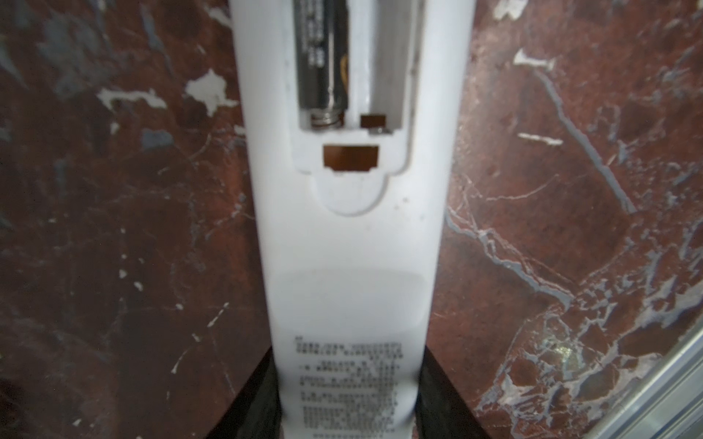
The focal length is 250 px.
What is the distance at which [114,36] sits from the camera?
6.0 centimetres

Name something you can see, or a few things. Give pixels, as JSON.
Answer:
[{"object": "spring", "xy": [325, 121]}]

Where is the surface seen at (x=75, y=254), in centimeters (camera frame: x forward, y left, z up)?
(8.0, 8.9, -1.1)

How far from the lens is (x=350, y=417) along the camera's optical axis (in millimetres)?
82

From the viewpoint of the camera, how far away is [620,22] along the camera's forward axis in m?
0.07

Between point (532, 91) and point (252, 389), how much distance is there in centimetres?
11.5

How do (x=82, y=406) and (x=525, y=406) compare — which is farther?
(x=525, y=406)

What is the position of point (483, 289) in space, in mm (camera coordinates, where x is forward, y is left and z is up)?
(98, -53, -27)

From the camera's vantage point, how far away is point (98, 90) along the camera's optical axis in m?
0.06

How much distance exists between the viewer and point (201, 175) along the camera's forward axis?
0.07 metres

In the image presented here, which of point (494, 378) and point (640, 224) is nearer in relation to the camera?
point (640, 224)

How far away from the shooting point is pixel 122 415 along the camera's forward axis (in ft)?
0.36

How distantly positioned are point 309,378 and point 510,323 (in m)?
0.09

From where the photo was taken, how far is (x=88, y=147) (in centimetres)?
6.9

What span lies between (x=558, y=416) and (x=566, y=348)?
0.05 m

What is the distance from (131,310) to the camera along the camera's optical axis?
9.0 centimetres
